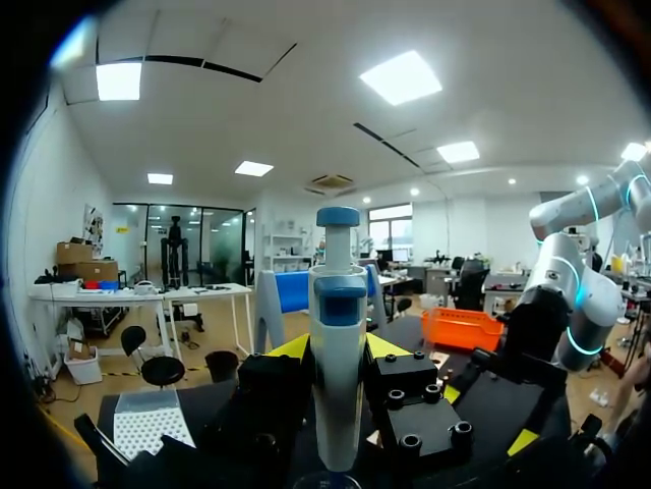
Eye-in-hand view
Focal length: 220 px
the spot at (333, 97) depth: 1.8 meters
the spot at (494, 207) ↔ the spot at (350, 185) distance: 3.6 meters
the spot at (453, 341)–the pipette seen at (338, 357) distance: 0.7 meters
the spot at (203, 156) depth estimate: 2.8 meters
the spot at (453, 341) distance from viewpoint: 0.6 meters
farther object (the spot at (494, 207) | the pipette seen at (338, 357)): The spot at (494, 207)
